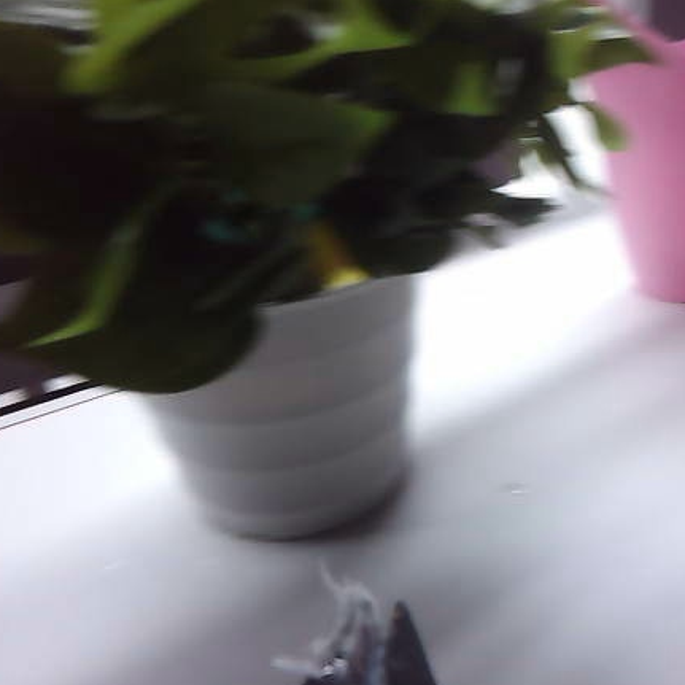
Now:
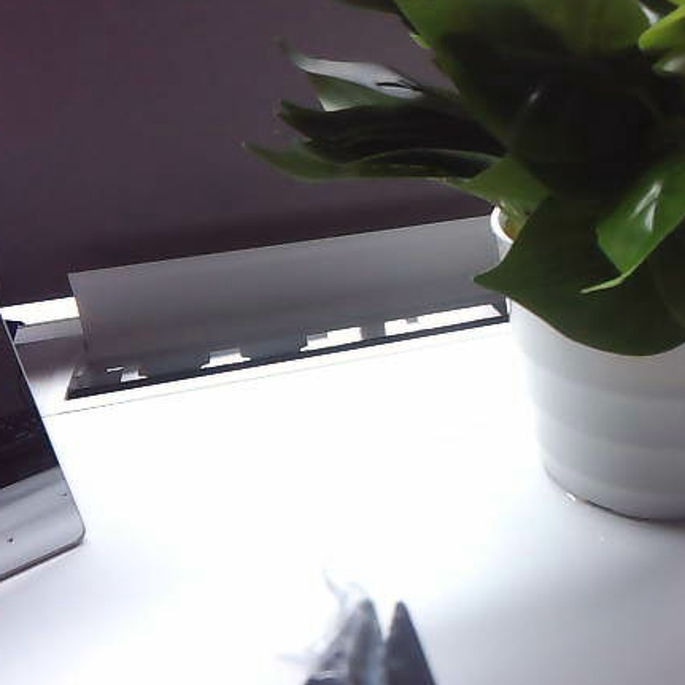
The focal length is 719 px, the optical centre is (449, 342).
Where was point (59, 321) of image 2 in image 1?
out of view
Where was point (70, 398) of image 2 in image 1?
out of view
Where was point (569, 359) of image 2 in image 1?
[173, 401]
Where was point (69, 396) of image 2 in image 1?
out of view
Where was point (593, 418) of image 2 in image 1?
[214, 454]
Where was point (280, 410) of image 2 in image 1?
out of view
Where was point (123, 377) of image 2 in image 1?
out of view
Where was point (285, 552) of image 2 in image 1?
out of view
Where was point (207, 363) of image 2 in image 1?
out of view
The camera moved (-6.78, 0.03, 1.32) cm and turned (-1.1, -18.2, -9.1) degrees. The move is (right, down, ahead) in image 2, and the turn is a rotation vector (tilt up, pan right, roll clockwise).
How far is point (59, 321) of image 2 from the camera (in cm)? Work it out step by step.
Match in image 1: out of view, so can't triangulate
Depth ~ 55.0 cm
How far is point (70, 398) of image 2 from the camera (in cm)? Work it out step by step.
Match in image 1: out of view, so can't triangulate
Depth ~ 47.3 cm
